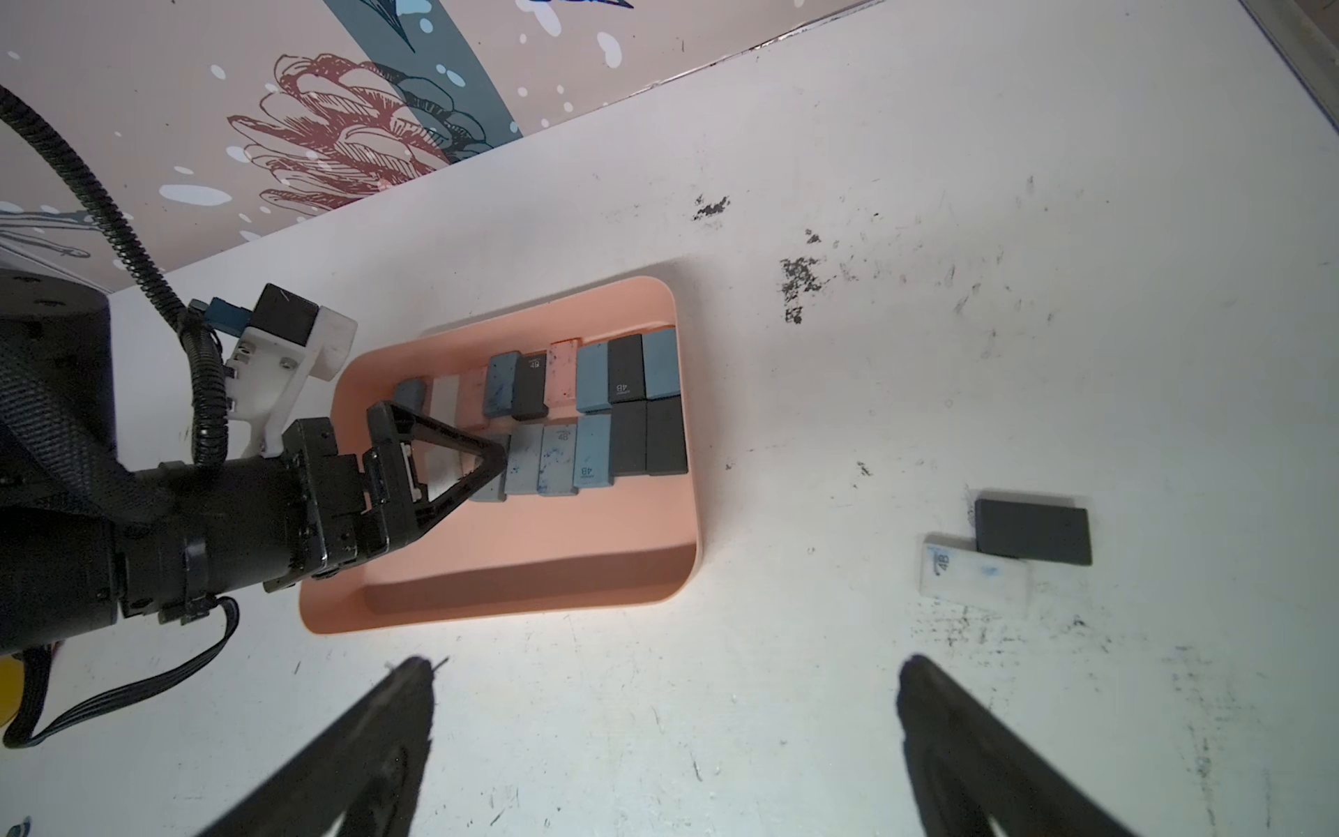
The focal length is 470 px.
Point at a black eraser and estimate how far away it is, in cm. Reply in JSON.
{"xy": [1020, 530], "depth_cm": 22.9}
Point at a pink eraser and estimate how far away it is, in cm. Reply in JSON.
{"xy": [560, 376], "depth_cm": 33.4}
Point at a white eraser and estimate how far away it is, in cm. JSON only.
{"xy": [964, 577], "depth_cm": 23.0}
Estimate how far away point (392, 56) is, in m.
0.41
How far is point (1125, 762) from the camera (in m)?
0.20
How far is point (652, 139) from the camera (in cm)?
39.6
